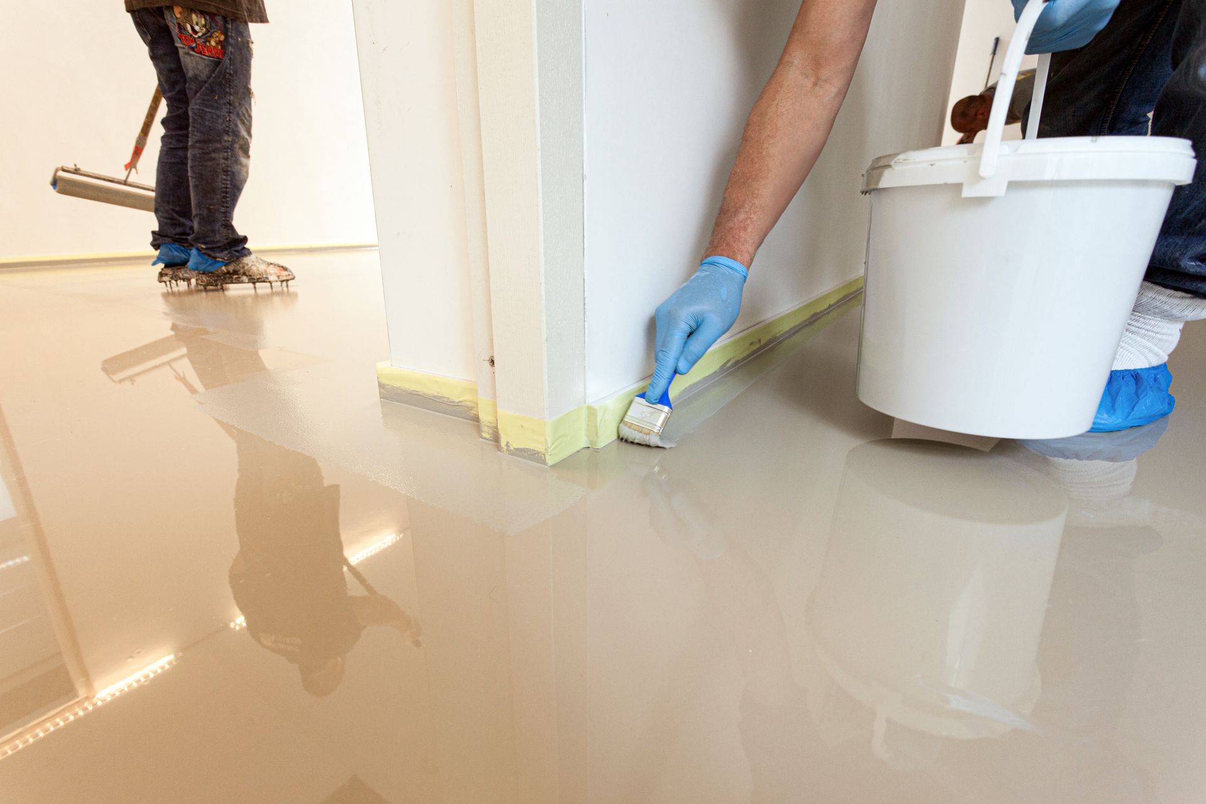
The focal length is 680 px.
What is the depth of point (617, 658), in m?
0.552
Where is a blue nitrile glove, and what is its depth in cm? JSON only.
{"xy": [696, 318], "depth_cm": 86.4}
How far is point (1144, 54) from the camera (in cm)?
94.6
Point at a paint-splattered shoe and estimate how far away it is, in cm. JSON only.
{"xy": [246, 274], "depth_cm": 196.9}
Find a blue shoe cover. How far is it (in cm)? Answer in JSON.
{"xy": [1134, 399], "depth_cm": 90.7}
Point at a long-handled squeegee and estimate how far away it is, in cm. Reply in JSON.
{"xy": [111, 183], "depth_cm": 241.5}
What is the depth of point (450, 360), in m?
0.911
